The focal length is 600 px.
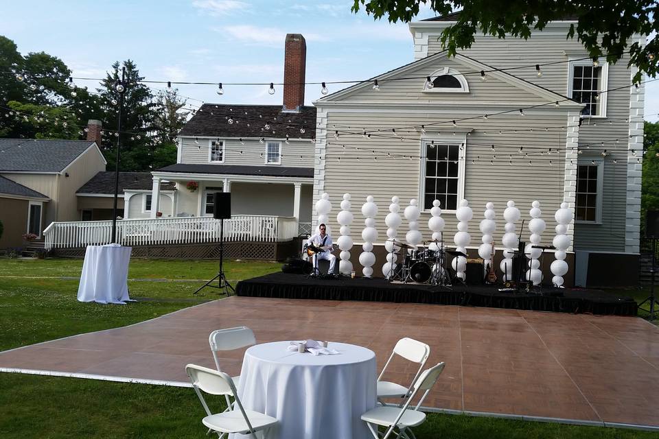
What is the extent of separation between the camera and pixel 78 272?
1730cm

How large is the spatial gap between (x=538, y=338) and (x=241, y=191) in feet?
61.0

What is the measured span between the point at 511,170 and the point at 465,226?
7.73 ft

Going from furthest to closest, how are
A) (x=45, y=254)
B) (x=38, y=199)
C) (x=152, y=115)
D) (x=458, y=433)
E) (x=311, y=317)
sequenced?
1. (x=152, y=115)
2. (x=38, y=199)
3. (x=45, y=254)
4. (x=311, y=317)
5. (x=458, y=433)

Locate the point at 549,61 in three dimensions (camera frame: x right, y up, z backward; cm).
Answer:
(670, 482, -1836)

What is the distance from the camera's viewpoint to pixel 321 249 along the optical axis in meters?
14.0

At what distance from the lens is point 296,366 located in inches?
146

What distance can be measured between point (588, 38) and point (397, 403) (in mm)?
4231

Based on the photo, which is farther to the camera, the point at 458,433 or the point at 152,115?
the point at 152,115

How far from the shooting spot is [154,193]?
24.7m

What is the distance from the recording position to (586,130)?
1798 centimetres

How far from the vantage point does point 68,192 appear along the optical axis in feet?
97.8

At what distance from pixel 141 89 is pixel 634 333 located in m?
47.3

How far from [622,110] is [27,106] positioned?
35900 millimetres

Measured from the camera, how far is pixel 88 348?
7074 millimetres

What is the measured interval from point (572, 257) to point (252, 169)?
1406 centimetres

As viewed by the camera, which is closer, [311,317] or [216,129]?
[311,317]

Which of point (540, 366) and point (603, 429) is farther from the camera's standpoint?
point (540, 366)

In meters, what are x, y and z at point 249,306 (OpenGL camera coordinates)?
(-1.50, -1.63, -11.30)

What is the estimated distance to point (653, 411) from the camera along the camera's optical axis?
5359mm

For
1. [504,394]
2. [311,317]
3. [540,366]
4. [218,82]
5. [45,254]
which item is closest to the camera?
[504,394]

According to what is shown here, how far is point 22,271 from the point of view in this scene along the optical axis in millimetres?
17219

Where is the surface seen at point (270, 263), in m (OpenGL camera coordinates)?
(-2.07, -1.52, -21.06)
